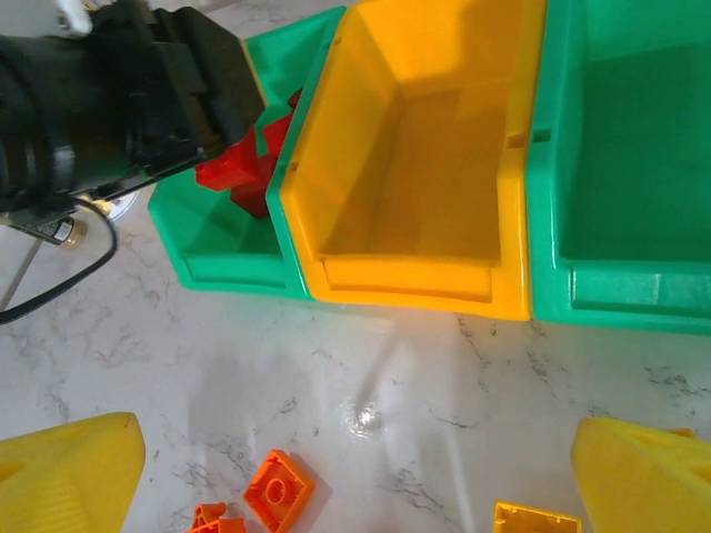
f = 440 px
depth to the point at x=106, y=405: 35.8 cm.
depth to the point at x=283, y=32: 29.7 cm.
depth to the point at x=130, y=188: 19.2 cm.
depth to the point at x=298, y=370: 27.7 cm.
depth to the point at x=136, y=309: 39.0 cm.
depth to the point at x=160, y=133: 17.5 cm.
